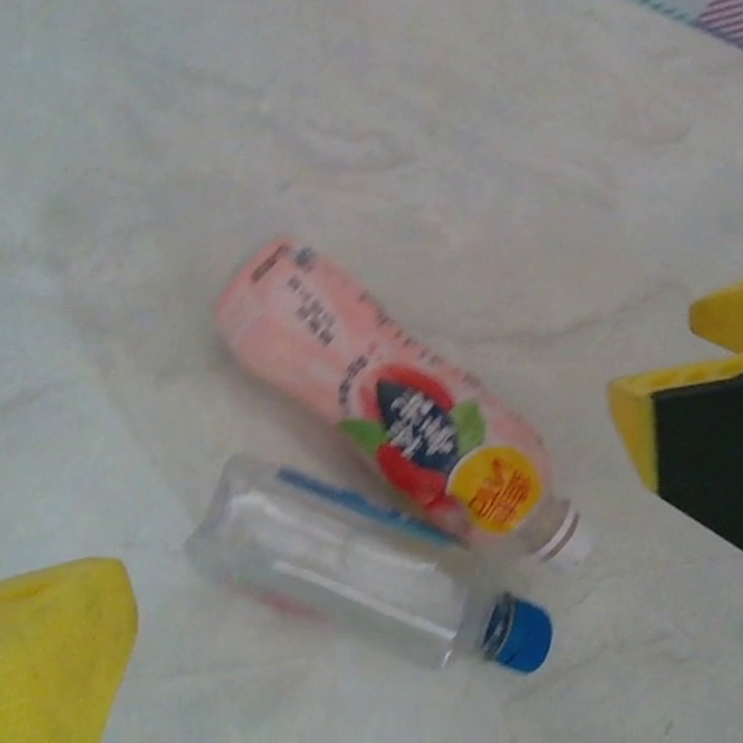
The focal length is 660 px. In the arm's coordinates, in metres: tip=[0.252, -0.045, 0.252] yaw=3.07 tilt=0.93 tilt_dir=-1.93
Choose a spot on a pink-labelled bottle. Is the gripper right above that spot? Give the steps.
Pink-labelled bottle: pixel (378, 400)
Spot straight below the gripper: (260, 622)
Error right in the image ≈ 0.035 m
Error up in the image ≈ 0.090 m
Image right, in the arm's axes = (cos(yaw), sin(yaw)) = (cos(3.07), sin(3.07)) = (-0.997, 0.072)
Image up, in the arm's axes = (-sin(yaw), cos(yaw)) = (-0.072, -0.997)
Move = error right × image right + error up × image up = 0.035 × (-0.997, 0.072) + 0.090 × (-0.072, -0.997) = (-0.041, -0.087) m
New position = tip + move = (0.252, -0.045) + (-0.041, -0.087) = (0.211, -0.132) m
Length of the move = √((-0.041)² + (-0.087)²) = 0.096 m
Lined up (within 0.02 m)? 0.096 ≥ 0.02, so no
